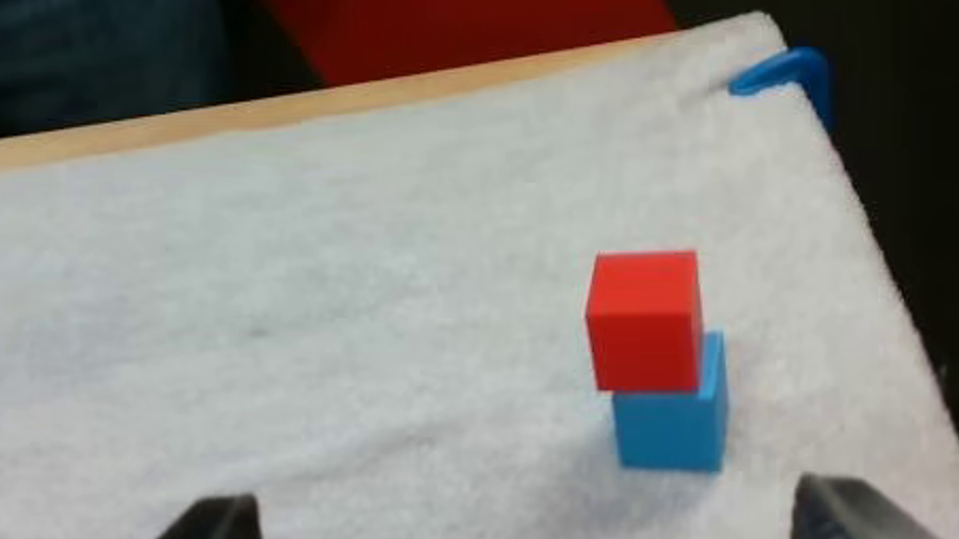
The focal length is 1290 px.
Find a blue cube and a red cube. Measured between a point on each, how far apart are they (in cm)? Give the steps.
Blue cube: at (665, 431), depth ≈ 49.9 cm
Red cube: at (641, 293), depth ≈ 47.7 cm
Difference in the image plane ≈ 5.4 cm
Depth difference = 49.9 - 47.7 = 2.2 cm
Straight-line distance = √(difference in the image plane² + depth difference²) = √(5.4² + 2.2²) = 5.8 cm
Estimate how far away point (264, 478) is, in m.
0.544
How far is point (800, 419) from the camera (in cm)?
52.1
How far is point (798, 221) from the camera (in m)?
0.618
